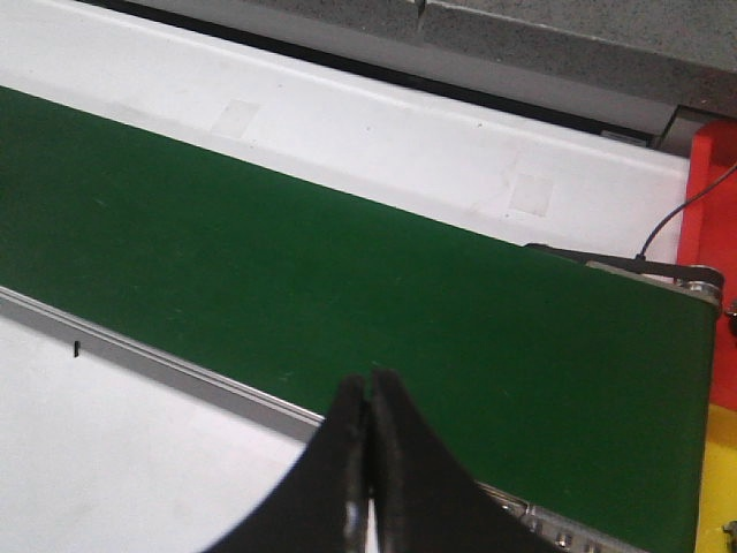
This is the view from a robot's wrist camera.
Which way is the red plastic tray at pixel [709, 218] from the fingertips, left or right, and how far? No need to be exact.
Right by 0.27 metres
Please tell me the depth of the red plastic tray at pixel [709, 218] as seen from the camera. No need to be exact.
Approx. 0.45 metres
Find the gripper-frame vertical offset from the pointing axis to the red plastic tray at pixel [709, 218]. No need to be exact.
Down by 0.05 metres
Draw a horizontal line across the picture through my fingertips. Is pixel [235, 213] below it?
No
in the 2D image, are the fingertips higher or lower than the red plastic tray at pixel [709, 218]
Lower
